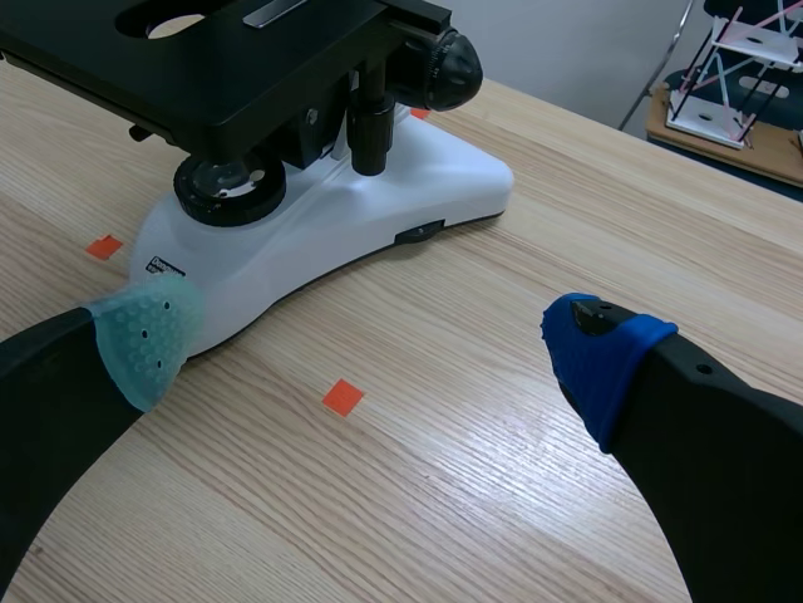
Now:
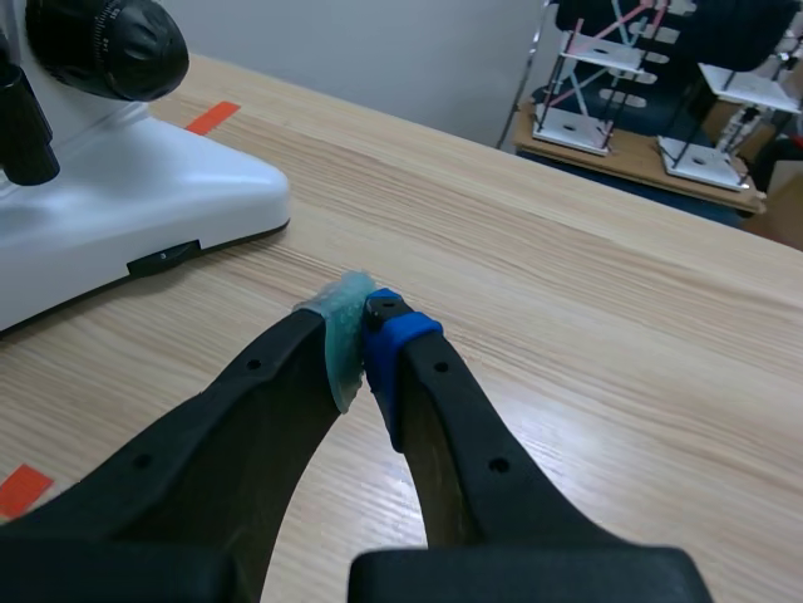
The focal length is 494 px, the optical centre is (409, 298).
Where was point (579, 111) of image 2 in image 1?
[720, 101]
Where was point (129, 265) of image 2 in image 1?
[396, 236]
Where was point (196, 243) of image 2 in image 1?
[442, 221]
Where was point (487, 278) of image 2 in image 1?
[671, 271]
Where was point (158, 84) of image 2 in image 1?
[460, 100]
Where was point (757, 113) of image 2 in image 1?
out of view
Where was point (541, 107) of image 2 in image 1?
[677, 94]
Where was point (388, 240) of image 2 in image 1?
[584, 230]
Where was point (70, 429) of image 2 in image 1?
[367, 358]
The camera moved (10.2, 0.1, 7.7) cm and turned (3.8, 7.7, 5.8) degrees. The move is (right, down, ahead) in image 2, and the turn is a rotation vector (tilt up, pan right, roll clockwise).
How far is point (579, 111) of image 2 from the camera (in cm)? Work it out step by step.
In image 1: (720, 101)
Lens distortion: small
Without the rotation = (720, 101) rotated by (-3.8, -7.7, -5.8) degrees = (611, 125)
Parallax in x = 611 - 579 = 32 px
Pixels from centre = 611 - 409 = 202 px
Depth = (focal length * move right - pixels from centre * move ahead) / parallax = (494 * 10.2 - 202 * 7.7) / 32 = (5038.8 - 1555.4) / 32 = 3483.4 / 32 = 108.9 cm
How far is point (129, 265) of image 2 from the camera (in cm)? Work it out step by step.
In image 1: (396, 236)
Lens distortion: small
Without the rotation = (396, 236) rotated by (-3.8, -7.7, -5.8) degrees = (325, 273)
Parallax in x = 325 - 129 = 196 px
Pixels from centre = 325 - 409 = -84 px
Depth = (focal length * move right - pixels from centre * move ahead) / parallax = (494 * 10.2 - (-84) * 7.7) / 196 = (5038.8 - (-646.8)) / 196 = 5685.6 / 196 = 29.0 cm
